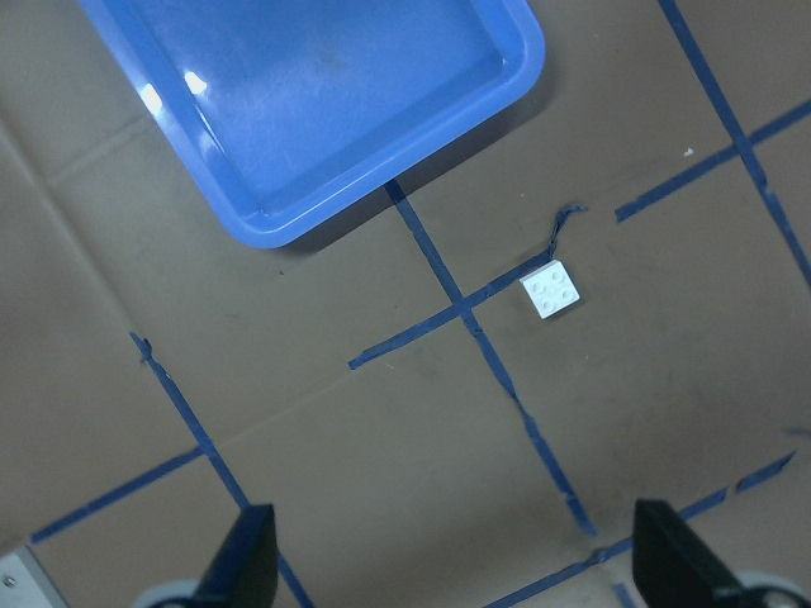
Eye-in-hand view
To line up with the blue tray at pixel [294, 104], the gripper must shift left.
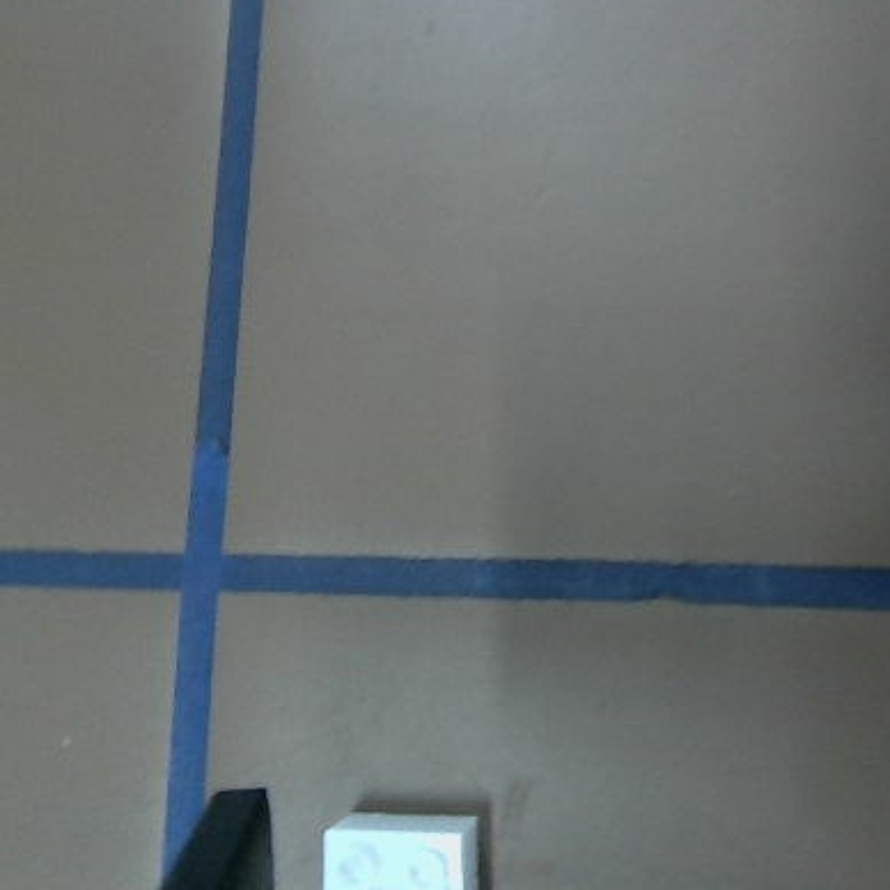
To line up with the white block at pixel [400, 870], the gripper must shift left.
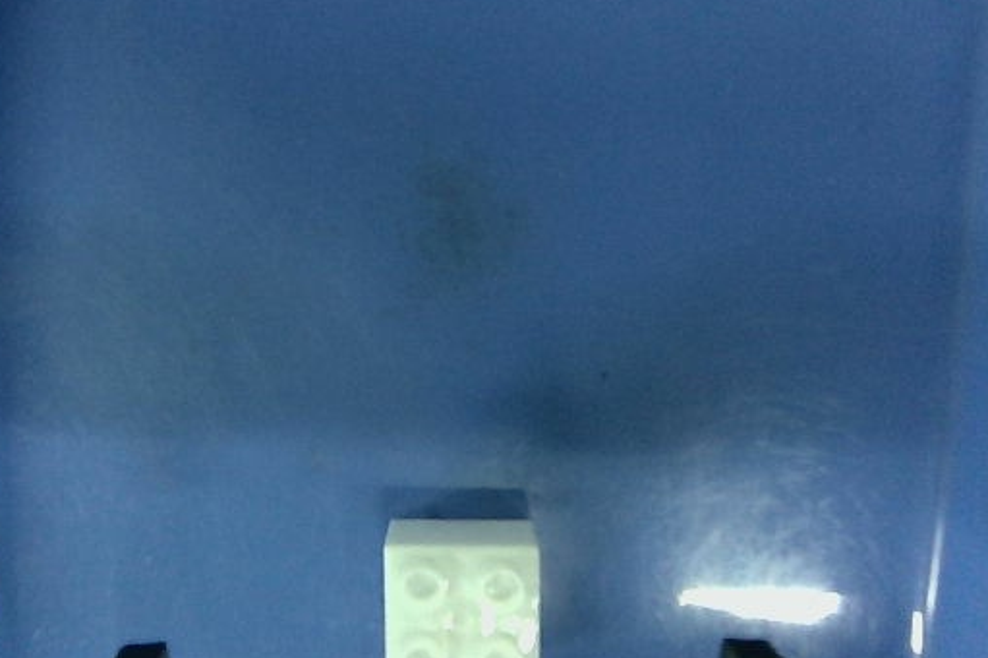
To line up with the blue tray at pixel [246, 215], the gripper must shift left.
